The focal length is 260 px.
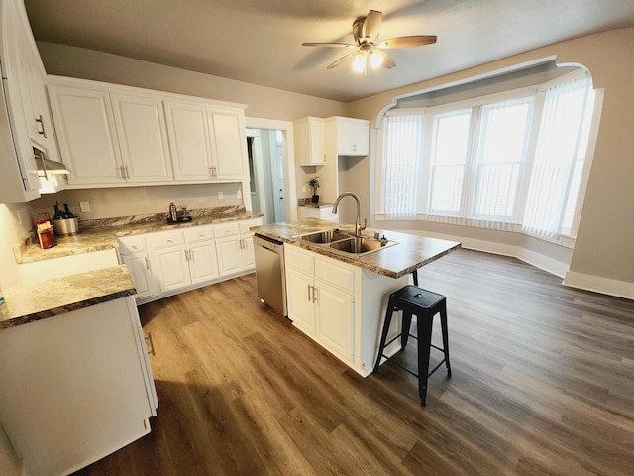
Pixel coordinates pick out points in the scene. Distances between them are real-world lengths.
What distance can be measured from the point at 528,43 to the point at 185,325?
15.9 feet

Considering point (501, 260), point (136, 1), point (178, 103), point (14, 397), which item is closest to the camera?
point (14, 397)

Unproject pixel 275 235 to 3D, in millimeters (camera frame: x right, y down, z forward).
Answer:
(-382, -23, 2426)

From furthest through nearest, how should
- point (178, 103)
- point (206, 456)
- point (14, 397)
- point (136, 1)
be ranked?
1. point (178, 103)
2. point (136, 1)
3. point (206, 456)
4. point (14, 397)

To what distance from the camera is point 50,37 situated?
2508mm

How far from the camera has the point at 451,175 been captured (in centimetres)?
496

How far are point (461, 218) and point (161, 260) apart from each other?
497 centimetres

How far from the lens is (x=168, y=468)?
137 cm

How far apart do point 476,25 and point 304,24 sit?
5.50ft

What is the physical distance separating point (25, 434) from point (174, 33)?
3.16 meters

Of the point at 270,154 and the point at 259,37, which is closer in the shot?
the point at 259,37

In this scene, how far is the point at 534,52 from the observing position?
3117mm

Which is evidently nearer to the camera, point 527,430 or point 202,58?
point 527,430

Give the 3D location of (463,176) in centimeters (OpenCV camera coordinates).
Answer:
(270, -114, 482)

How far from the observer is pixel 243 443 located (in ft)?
4.90

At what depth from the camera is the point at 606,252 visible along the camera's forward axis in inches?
118

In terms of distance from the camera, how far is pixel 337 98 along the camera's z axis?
193 inches

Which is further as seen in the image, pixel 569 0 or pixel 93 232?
pixel 93 232

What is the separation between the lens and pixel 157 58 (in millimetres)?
3012

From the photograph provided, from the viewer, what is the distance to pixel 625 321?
2520mm

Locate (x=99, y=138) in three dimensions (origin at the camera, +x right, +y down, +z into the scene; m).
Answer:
(-2.25, -1.03, 2.70)

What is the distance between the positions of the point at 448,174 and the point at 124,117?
200 inches

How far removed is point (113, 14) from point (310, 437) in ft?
11.6
